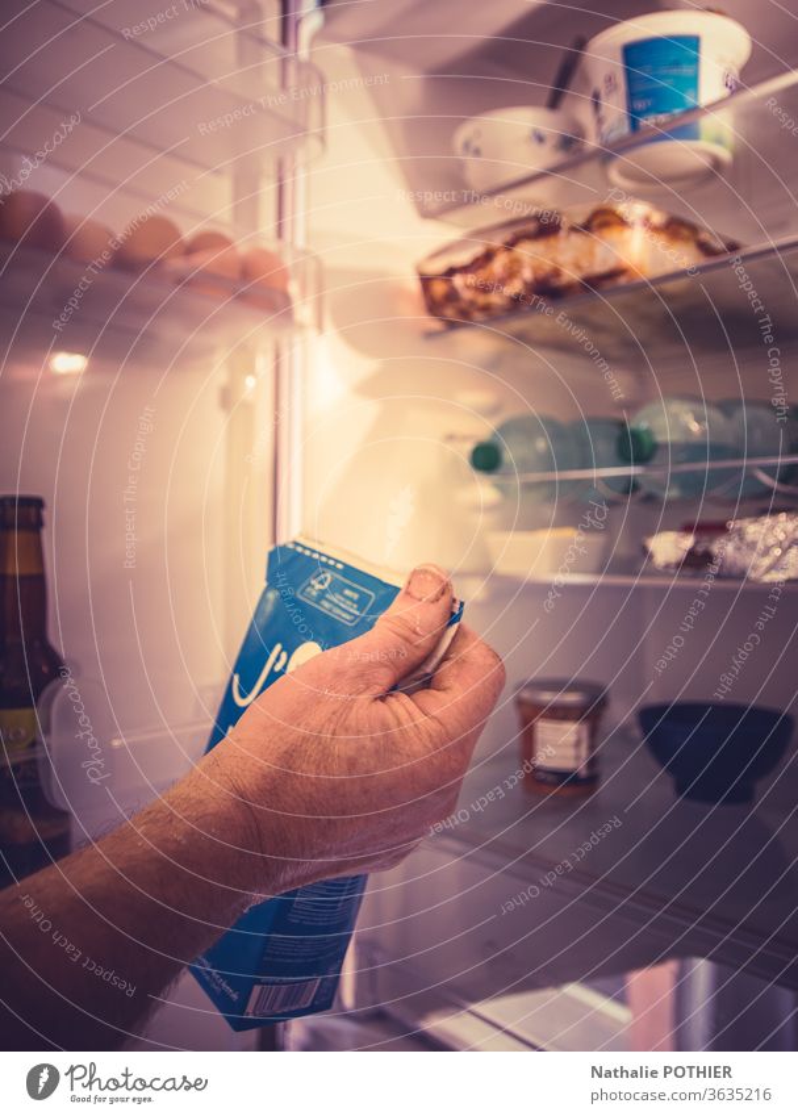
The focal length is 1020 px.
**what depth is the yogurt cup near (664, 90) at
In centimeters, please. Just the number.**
63.6

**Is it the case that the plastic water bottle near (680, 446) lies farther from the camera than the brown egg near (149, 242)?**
Yes

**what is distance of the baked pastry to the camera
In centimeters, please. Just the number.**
73.5

